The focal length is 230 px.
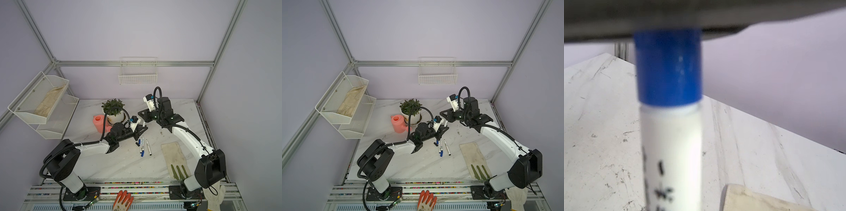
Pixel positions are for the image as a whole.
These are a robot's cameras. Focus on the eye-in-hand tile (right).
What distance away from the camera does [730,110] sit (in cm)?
57.3

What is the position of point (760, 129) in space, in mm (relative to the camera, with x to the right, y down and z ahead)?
(121, 51, 540)

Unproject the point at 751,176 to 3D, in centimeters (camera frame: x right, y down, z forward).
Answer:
(7.7, 11.6, 41.5)

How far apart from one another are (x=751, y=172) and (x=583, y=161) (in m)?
0.284

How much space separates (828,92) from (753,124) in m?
0.184

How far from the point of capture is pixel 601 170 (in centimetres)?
34.0

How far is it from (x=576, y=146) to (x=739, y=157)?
0.950 ft

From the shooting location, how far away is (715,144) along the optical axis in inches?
18.04

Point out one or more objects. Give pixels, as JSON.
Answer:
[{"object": "white-barrelled pen", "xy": [672, 178]}]

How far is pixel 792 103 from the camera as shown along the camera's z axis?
0.599 meters

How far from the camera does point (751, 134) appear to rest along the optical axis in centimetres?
51.5

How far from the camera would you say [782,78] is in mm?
584

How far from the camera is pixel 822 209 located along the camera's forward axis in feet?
1.299

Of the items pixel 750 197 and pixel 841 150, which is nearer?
pixel 750 197

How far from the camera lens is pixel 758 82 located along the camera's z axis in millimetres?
606

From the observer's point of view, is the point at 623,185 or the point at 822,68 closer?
the point at 623,185

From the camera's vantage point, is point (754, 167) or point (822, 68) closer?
point (754, 167)

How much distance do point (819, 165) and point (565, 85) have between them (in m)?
0.557
